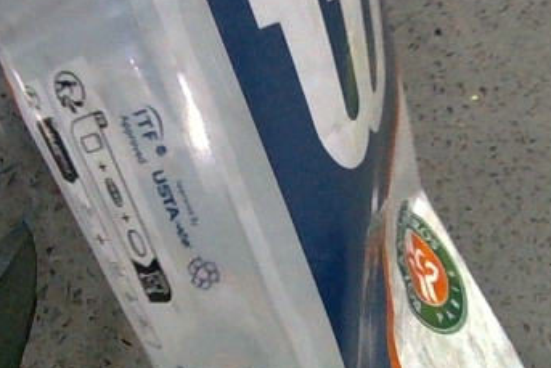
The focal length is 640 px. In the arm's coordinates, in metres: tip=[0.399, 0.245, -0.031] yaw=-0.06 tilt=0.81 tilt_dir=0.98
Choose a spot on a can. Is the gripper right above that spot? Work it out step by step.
Can: at (182, 15)
Spot straight below the gripper: (291, 246)
Error right in the image ≈ -0.027 m
Error up in the image ≈ 0.029 m
Image right, in the arm's axes = (cos(yaw), sin(yaw)) = (cos(-0.06), sin(-0.06)) = (0.998, -0.060)
Image up, in the arm's axes = (-sin(yaw), cos(yaw)) = (0.060, 0.998)
Move = error right × image right + error up × image up = -0.027 × (0.998, -0.060) + 0.029 × (0.060, 0.998) = (-0.025, 0.031) m
Target = tip + move = (0.399, 0.245) + (-0.025, 0.031) = (0.374, 0.276) m
Length of the move = √((-0.025)² + 0.031²) = 0.040 m
Lined up (within 0.02 m)? 0.040 ≥ 0.02, so no
